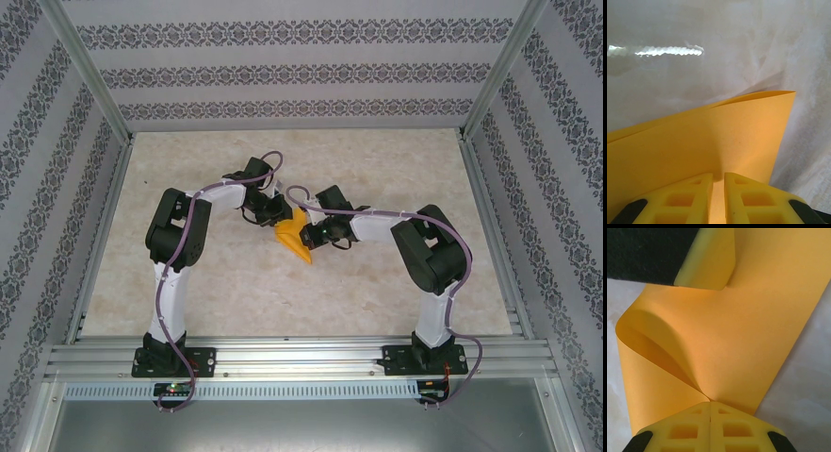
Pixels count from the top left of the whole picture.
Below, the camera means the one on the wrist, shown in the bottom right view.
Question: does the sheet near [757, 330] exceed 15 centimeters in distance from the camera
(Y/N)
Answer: N

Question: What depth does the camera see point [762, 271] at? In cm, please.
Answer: Roughly 9.2 centimeters from the viewpoint.

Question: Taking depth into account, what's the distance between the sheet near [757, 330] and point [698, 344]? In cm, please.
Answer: My estimate is 3.3 centimeters.

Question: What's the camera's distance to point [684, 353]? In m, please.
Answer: The camera is 0.106 meters from point [684, 353].

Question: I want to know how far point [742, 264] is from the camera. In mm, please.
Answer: Looks like 96 millimeters.

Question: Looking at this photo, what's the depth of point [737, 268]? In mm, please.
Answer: It's roughly 97 millimeters from the lens.

